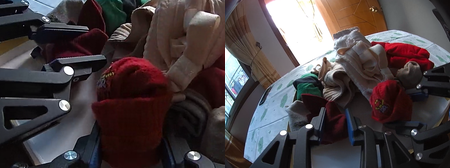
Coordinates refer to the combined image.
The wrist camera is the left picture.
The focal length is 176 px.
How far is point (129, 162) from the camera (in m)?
0.09
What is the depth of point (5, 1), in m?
0.12
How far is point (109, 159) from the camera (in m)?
0.09
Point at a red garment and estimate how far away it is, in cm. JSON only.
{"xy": [132, 109], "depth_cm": 8.4}
